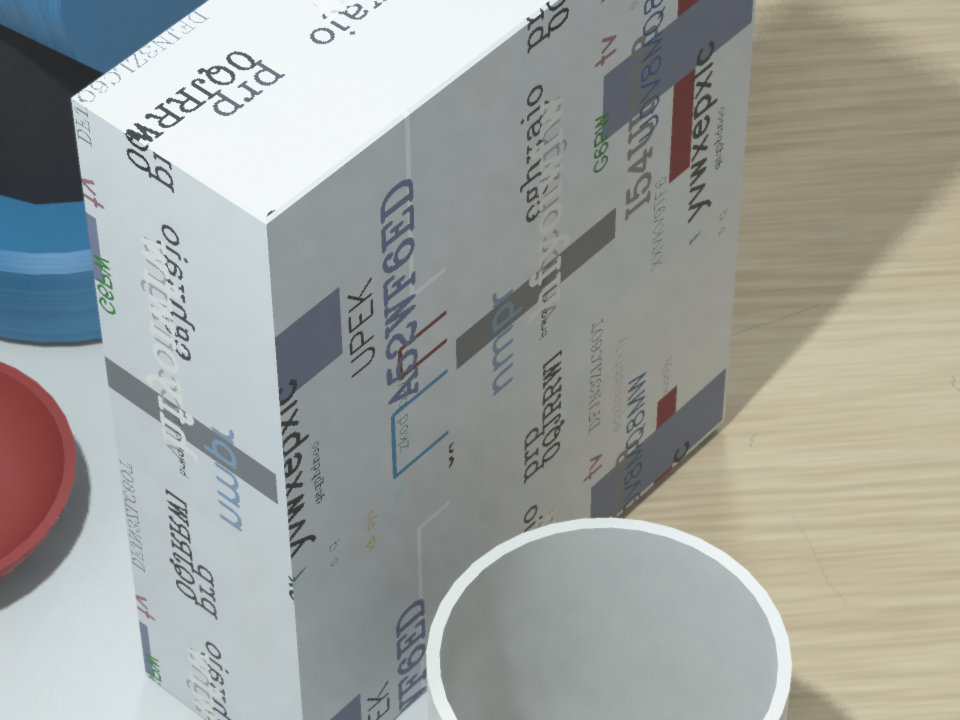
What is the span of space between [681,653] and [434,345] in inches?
4.09

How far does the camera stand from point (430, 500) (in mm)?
793

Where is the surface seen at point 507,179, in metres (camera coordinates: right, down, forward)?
(0.006, -0.040, 0.744)

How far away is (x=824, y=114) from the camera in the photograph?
99.2cm

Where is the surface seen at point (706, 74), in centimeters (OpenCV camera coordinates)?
(5.4, -6.8, 79.3)

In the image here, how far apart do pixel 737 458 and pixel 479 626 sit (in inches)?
5.70

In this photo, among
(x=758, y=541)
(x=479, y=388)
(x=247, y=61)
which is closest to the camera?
(x=247, y=61)

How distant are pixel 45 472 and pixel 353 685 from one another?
11.9cm

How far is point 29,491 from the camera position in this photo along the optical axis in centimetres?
88.0

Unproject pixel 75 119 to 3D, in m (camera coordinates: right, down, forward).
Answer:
(-0.086, -0.051, 0.705)

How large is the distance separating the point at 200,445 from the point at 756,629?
0.13 metres

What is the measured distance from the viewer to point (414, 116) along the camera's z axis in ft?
2.29

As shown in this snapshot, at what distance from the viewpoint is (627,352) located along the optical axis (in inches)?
32.93

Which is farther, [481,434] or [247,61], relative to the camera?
[481,434]

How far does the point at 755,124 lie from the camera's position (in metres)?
0.99

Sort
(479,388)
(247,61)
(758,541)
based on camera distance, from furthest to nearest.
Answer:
(758,541), (479,388), (247,61)

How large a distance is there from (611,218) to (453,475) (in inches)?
2.83

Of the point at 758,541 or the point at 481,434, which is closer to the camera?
the point at 481,434

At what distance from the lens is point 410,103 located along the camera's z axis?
698 mm

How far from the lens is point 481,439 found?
79.8cm

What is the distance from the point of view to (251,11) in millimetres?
718

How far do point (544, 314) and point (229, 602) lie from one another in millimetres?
101
